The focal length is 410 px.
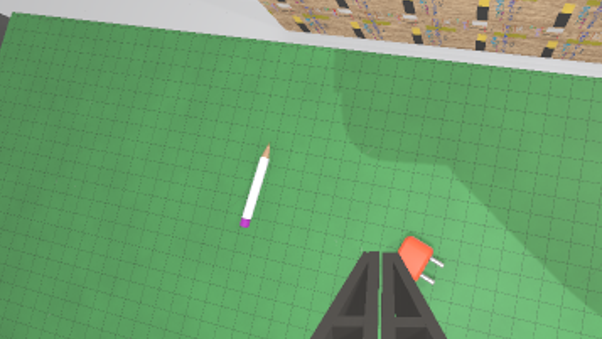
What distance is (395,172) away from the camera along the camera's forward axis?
16.81 inches

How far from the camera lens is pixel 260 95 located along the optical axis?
504 mm

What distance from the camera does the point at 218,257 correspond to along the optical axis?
49.6 centimetres

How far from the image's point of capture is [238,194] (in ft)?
1.63

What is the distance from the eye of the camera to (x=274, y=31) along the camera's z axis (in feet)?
4.58

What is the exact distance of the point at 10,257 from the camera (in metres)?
0.61

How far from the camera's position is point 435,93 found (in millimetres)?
421

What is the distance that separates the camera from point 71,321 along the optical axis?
56.0cm
